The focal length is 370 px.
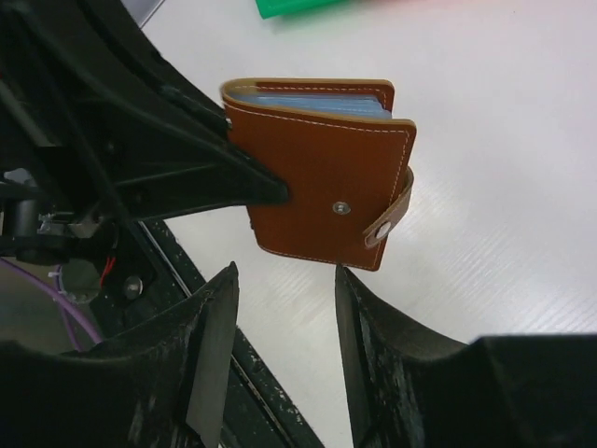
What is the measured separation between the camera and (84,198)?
0.557 feet

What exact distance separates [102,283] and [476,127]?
0.494 metres

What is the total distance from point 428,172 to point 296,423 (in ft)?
0.954

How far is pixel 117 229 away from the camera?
487 millimetres

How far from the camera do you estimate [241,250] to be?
43.2 centimetres

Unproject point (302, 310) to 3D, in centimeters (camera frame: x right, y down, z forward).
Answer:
(0.2, 9.0, 39.2)

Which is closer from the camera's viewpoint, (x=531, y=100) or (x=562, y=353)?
(x=562, y=353)

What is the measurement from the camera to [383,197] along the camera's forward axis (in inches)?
6.57

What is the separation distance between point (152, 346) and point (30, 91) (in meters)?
0.116

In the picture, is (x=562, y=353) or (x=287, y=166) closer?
(x=562, y=353)

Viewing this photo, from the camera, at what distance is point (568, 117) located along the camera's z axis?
33.3 cm

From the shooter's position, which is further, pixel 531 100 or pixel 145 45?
pixel 531 100

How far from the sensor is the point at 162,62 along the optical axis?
0.166 metres

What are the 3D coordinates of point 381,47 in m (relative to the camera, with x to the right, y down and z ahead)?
(0.091, -0.202, 0.411)

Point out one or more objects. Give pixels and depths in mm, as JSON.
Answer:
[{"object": "stud", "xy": [343, 207], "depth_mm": 179}]

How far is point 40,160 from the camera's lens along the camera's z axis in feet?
0.486

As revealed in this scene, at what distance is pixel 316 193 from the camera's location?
17.6 centimetres

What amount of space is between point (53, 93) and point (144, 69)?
0.120ft
